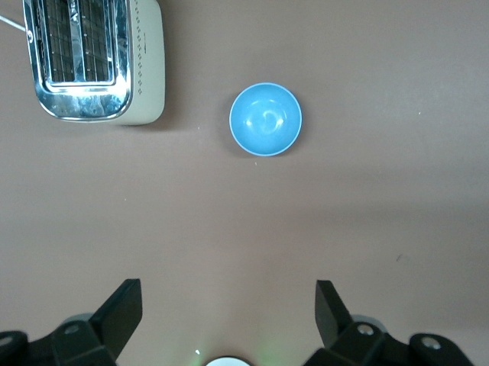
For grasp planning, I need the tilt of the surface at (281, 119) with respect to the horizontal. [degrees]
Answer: 16 deg
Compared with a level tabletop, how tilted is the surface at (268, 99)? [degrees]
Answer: 17 deg
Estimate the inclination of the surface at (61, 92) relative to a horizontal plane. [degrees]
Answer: 3 deg
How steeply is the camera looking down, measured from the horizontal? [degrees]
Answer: 80 deg
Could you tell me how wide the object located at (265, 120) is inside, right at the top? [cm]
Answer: 12.7 centimetres
